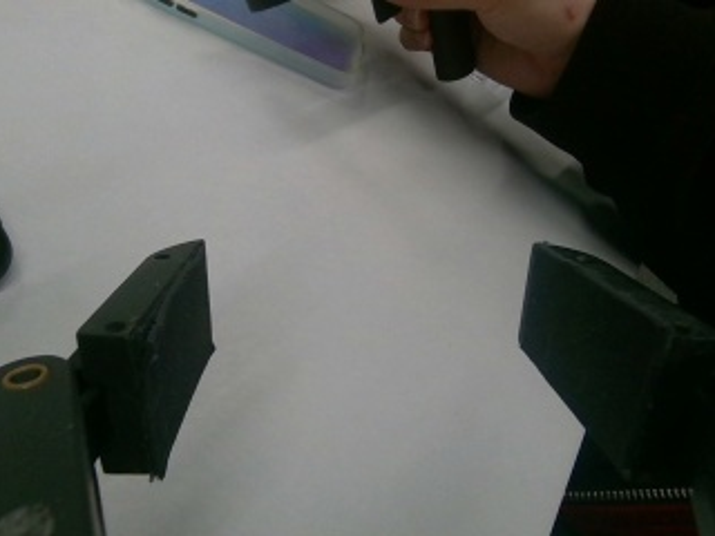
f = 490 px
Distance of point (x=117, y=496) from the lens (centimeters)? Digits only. 12.5
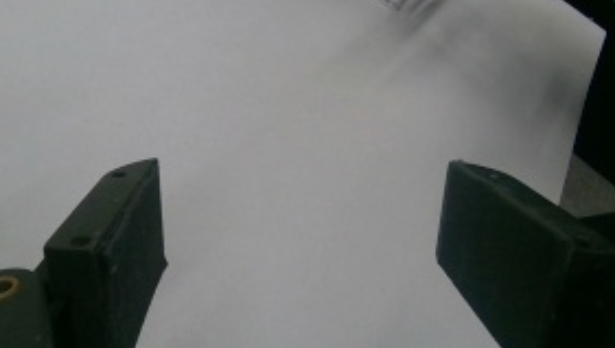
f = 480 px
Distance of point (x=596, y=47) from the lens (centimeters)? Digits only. 48.4
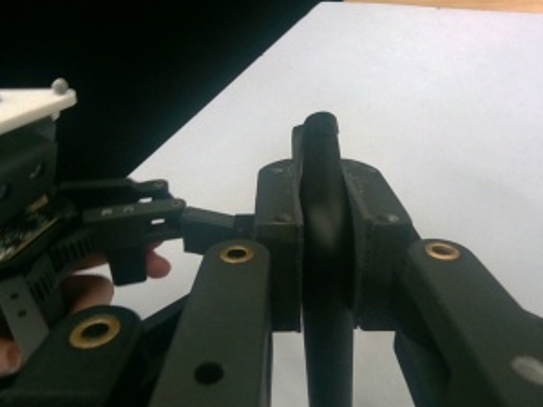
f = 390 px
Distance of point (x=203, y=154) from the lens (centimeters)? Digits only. 46.4
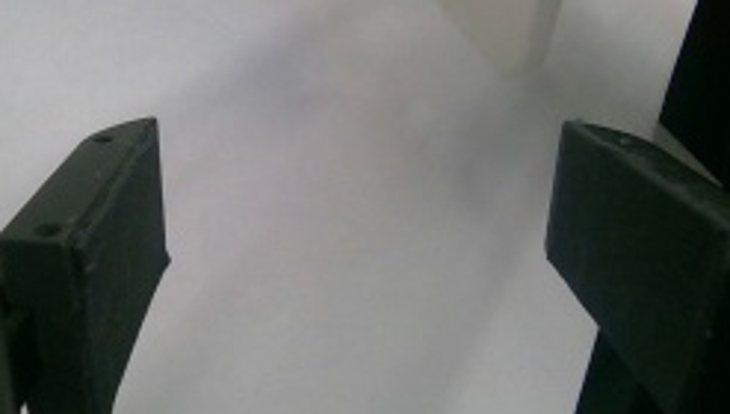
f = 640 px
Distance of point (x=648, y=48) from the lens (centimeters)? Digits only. 41.3
